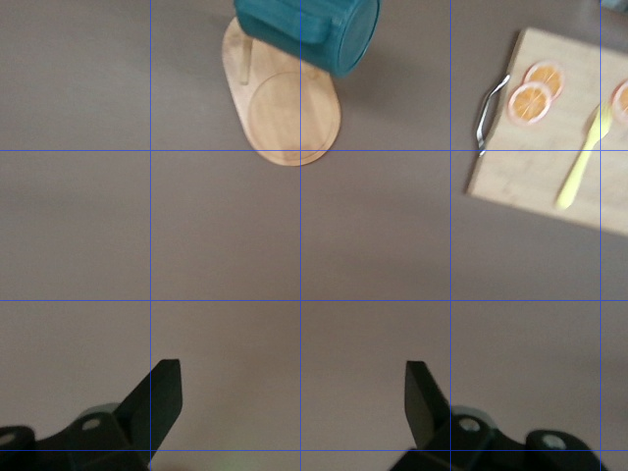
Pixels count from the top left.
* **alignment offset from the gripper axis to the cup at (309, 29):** right 0.4 cm; up 22.0 cm
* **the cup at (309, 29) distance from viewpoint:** 30.8 cm
